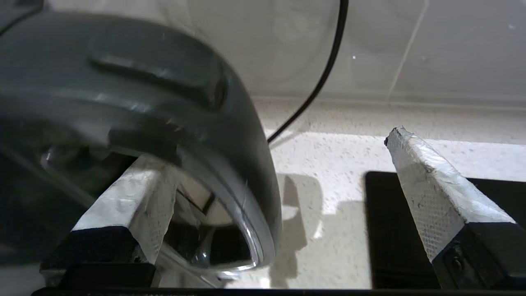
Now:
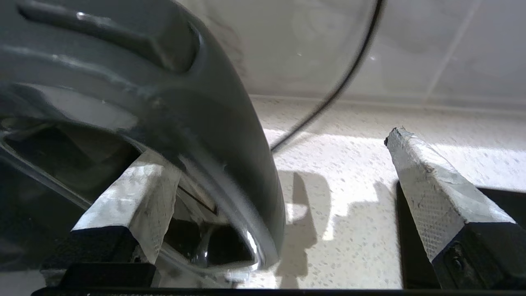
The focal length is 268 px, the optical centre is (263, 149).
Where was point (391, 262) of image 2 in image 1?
[361, 249]
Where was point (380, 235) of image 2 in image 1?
[351, 224]
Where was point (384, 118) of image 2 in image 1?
[352, 114]
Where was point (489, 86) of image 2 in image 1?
[444, 83]
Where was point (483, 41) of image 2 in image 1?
[434, 42]
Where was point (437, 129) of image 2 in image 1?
[401, 124]
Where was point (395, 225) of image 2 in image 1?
[364, 215]
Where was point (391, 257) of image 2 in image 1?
[361, 244]
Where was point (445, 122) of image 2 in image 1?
[408, 116]
